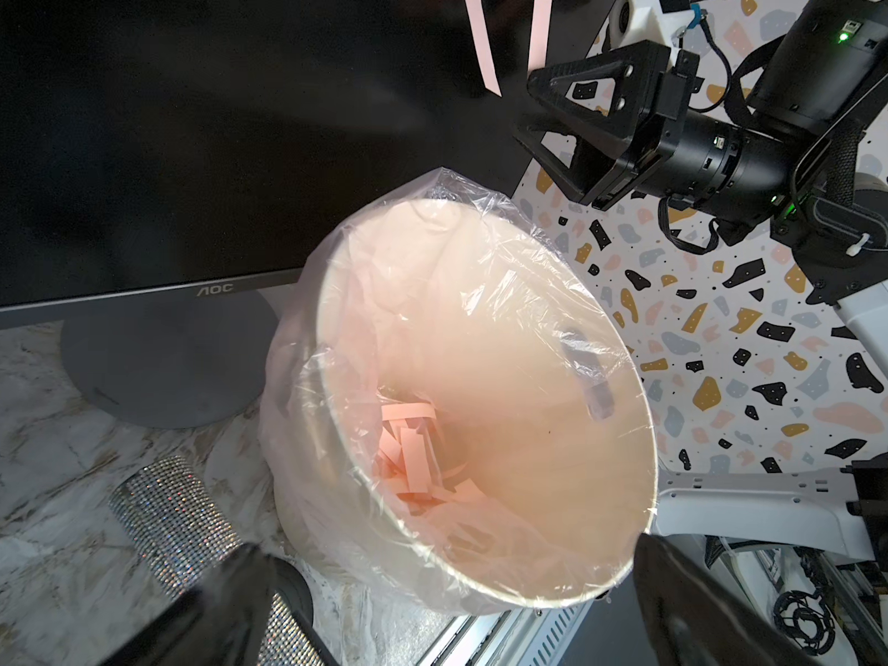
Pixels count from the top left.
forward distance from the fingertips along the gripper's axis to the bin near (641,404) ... 188mm.
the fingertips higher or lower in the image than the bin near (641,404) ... Lower.
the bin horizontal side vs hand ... Right.
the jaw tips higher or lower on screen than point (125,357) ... Lower.
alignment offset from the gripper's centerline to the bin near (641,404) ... Right by 152mm; down by 88mm.
